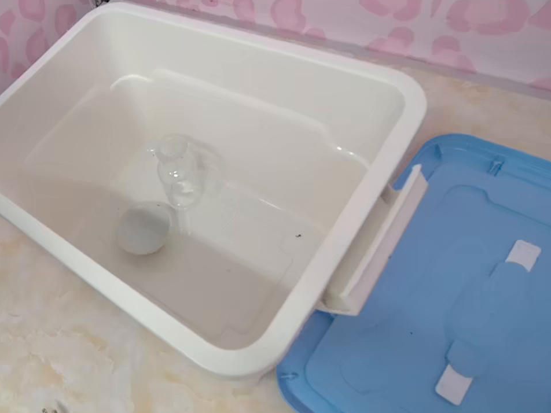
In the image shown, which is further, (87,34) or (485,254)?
(485,254)

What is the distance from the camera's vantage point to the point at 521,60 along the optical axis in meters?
0.57

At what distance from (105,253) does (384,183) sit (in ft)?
1.00

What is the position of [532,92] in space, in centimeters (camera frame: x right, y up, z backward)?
(27.8, 11.7, -56.8)

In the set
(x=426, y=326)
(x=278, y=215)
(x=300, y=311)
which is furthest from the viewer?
(x=278, y=215)

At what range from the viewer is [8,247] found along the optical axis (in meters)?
0.42

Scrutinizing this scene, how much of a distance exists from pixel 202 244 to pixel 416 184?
236mm

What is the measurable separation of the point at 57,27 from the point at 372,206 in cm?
75.1

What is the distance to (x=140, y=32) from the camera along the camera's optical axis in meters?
0.39

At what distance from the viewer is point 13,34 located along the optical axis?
0.64 metres

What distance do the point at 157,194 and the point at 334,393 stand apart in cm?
28.1

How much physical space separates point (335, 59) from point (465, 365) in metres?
0.26

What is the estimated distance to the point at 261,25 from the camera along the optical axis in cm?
68.0

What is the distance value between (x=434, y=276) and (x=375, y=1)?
358 millimetres

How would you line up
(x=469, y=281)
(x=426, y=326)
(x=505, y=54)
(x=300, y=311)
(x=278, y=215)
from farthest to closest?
(x=505, y=54), (x=278, y=215), (x=469, y=281), (x=426, y=326), (x=300, y=311)

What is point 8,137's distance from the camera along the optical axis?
1.070ft

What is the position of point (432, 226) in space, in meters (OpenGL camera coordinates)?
(0.145, -0.022, -0.447)

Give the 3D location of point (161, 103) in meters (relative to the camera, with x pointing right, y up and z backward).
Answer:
(-0.131, 0.111, -0.442)

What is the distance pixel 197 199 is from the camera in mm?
464

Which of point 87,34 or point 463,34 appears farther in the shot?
point 463,34

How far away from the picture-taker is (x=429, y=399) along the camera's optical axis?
353 millimetres

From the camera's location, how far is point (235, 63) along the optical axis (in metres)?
0.36
